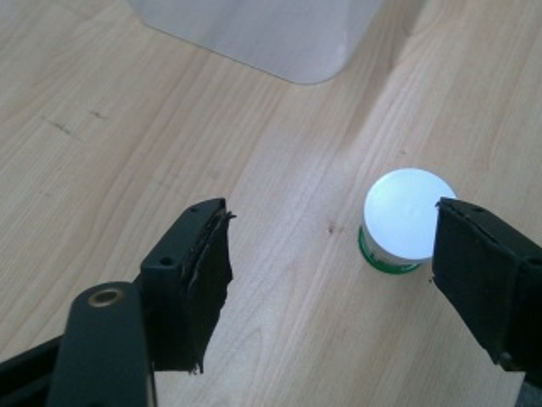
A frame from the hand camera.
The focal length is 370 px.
Guess how far the spot at pixel (21, 133) is from the lens.
Close to 10.6 in.
Guess how far the spot at pixel (221, 72) is from the lens.
Close to 10.1 in.
Guess how far the spot at pixel (195, 256) is from the lens.
Close to 3.1 in.
Guess how far the spot at pixel (121, 272) is from the lens.
Close to 8.8 in.
Guess how far the spot at pixel (468, 39) is from the lens.
Close to 9.1 in.
Guess how far the spot at pixel (161, 61) is from the lens.
Close to 10.6 in.
If I drew a straight line from the spot at pixel (161, 61) to the spot at pixel (468, 39), how long would it be?
Around 8.3 in.
